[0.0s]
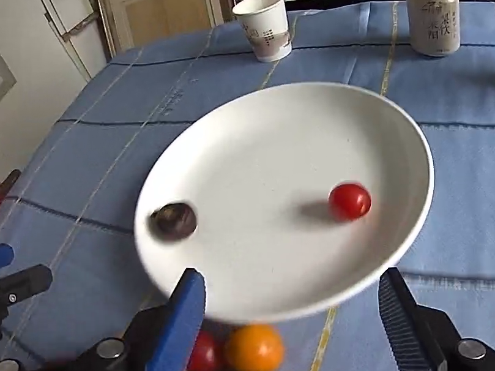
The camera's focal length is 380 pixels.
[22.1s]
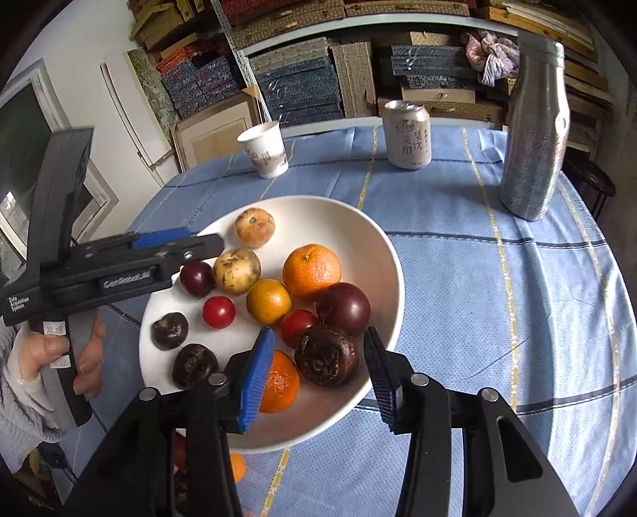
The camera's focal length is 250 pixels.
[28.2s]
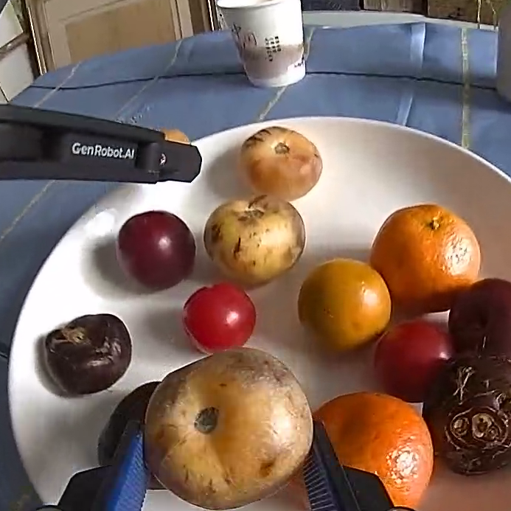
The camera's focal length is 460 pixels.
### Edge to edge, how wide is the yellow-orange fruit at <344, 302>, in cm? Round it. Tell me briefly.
For the yellow-orange fruit at <344, 302>, the width is 3cm.

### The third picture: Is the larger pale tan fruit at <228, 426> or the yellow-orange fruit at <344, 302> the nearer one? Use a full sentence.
Looking at the larger pale tan fruit at <228, 426> and the yellow-orange fruit at <344, 302>, the camera sits closer to the larger pale tan fruit.

